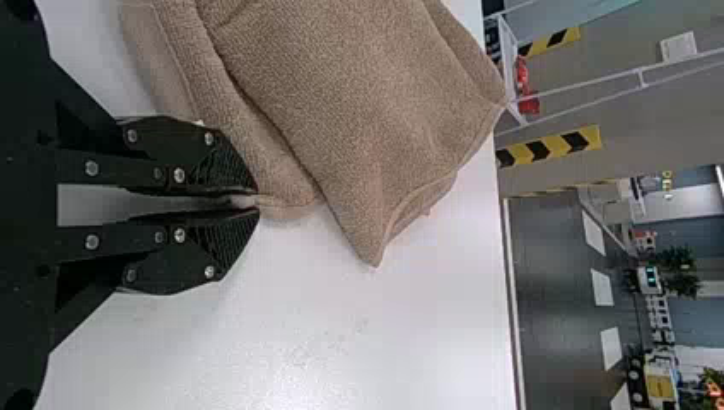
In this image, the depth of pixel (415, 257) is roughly 12.1 in.
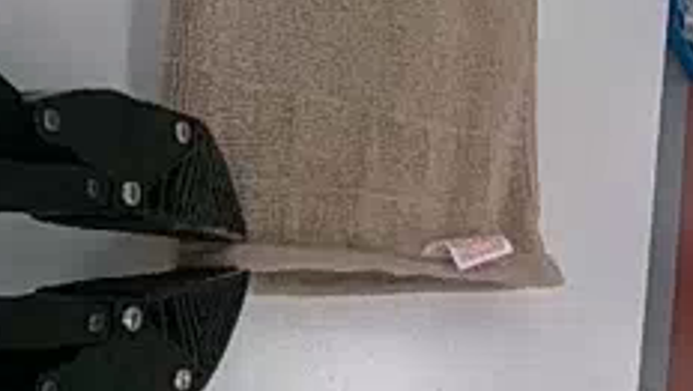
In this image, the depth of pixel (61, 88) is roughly 7.6 in.
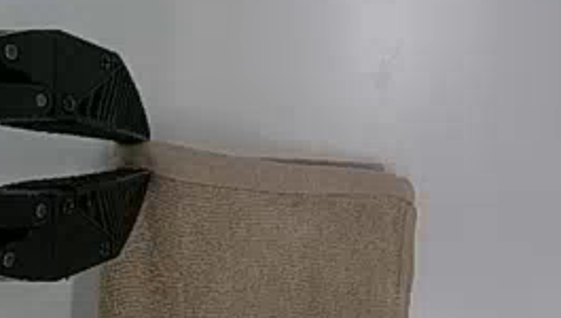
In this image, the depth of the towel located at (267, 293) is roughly 9.3 in.
